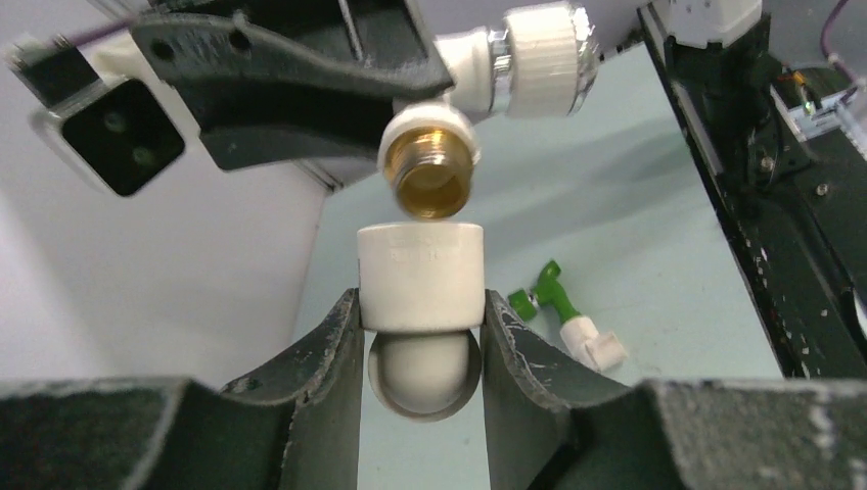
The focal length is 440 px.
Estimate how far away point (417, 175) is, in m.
0.111
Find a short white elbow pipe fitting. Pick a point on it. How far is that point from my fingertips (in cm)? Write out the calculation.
Where the fingertips would meet: at (429, 298), depth ≈ 14.9 cm
Short white elbow pipe fitting: at (419, 257), depth ≈ 11.7 cm
Forward = object depth - fingertip depth = 11.7 - 14.9 = -3.2 cm
Right of the fingertips ≈ -0.2 cm
Down from the fingertips ≈ -1.5 cm
Straight-line distance = √(forward² + right² + down²) = √((-3.2)² + (-0.2)² + (-1.5)²) = 3.5 cm
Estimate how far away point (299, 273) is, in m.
0.910
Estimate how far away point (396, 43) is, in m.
0.144
